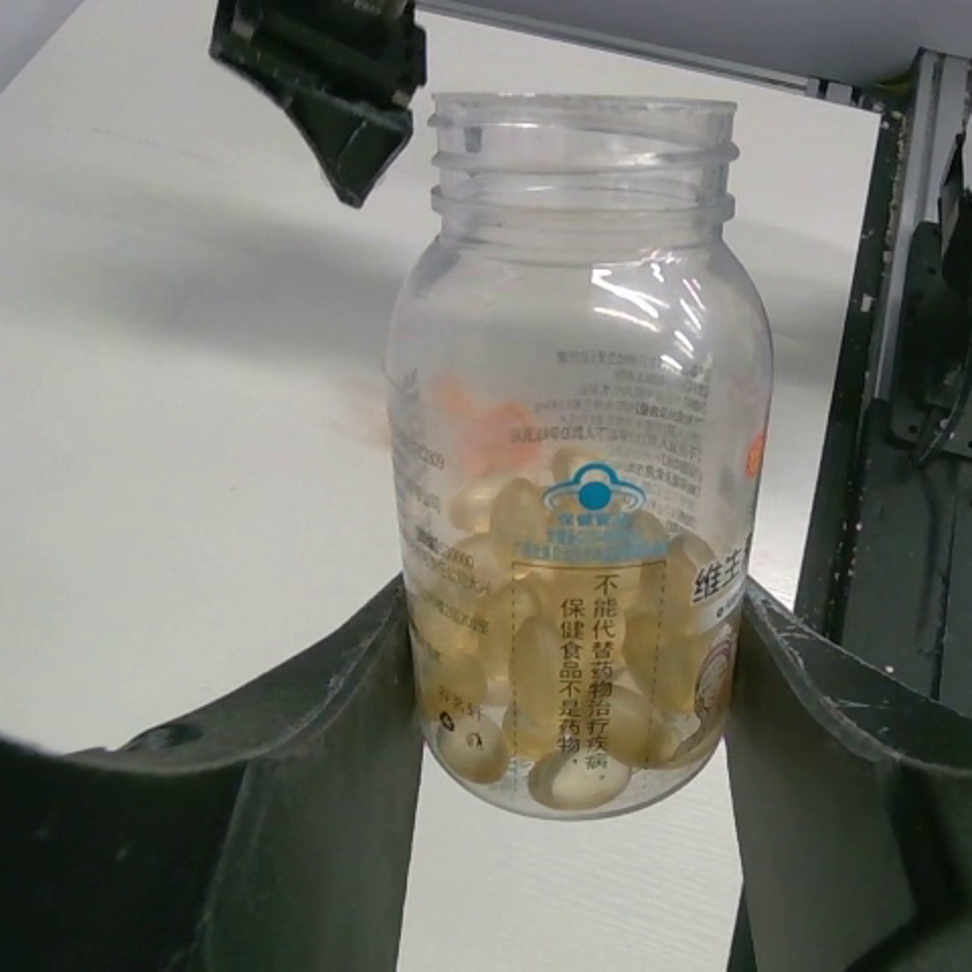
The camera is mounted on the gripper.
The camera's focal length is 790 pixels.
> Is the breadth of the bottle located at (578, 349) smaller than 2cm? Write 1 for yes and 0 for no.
0
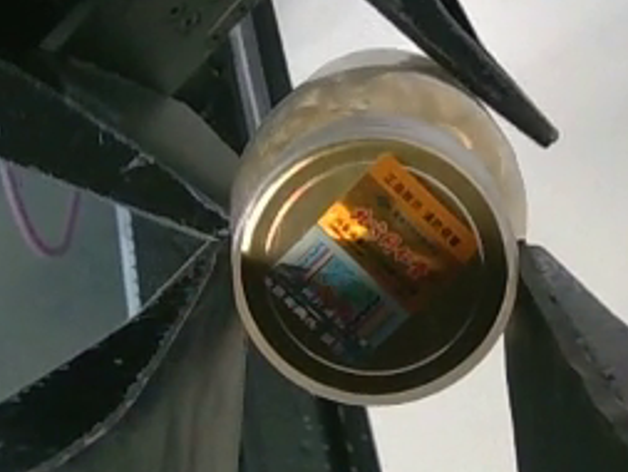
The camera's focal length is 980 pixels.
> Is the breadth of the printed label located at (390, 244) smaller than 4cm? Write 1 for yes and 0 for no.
1
